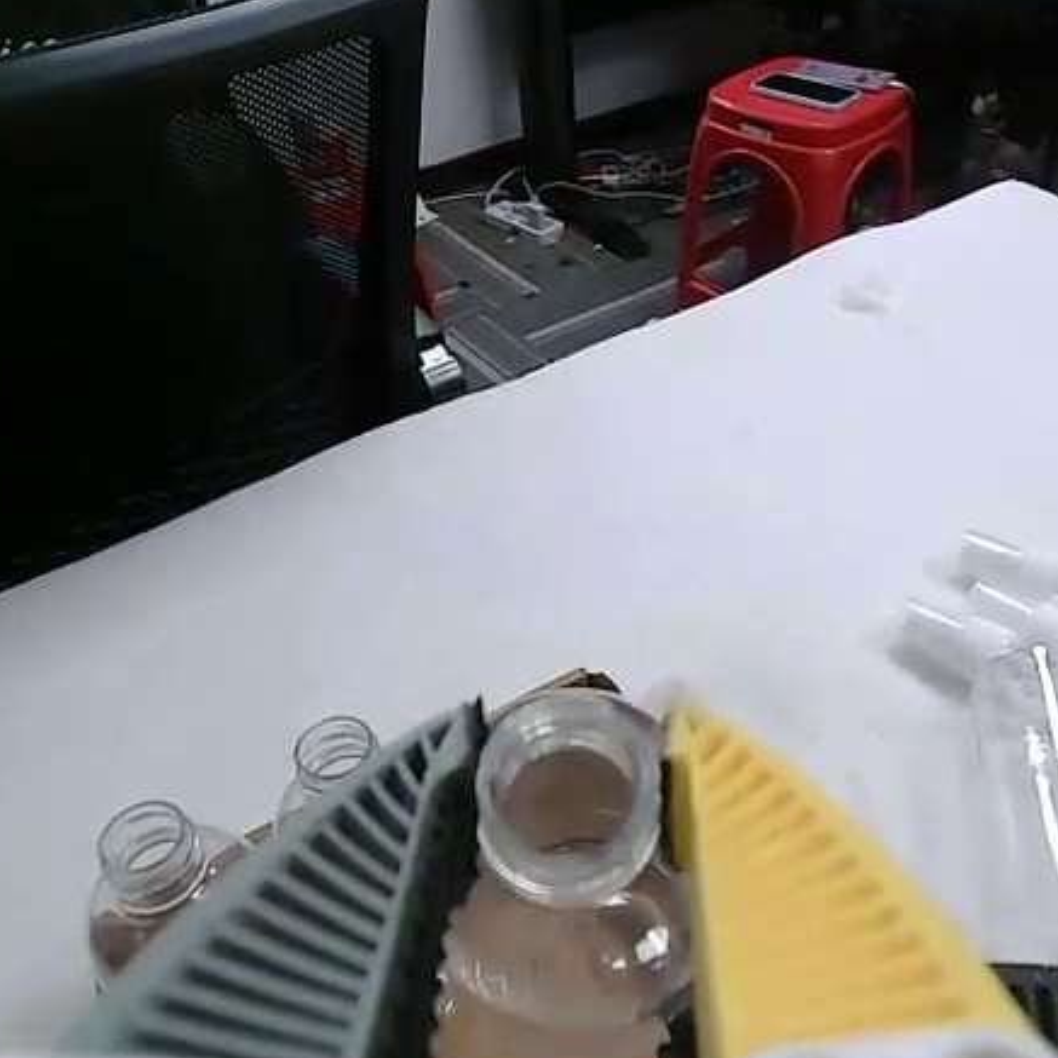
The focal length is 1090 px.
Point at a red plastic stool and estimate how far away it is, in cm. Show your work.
Location: (831, 163)
Edge pixels: (686, 201), (908, 109)
Size in the image = sqrt((908 - 686)**2 + (201 - 109)**2) = 240 px
Actual size ~ 36.8 cm
Depth = focal length * actual size / size in the image = 1090 * 36.8 / 240 = 167.1 cm
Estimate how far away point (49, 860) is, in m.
0.358
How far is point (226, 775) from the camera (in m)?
0.380
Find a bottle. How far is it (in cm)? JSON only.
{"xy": [161, 863], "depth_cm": 23.6}
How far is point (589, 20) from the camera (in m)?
2.181
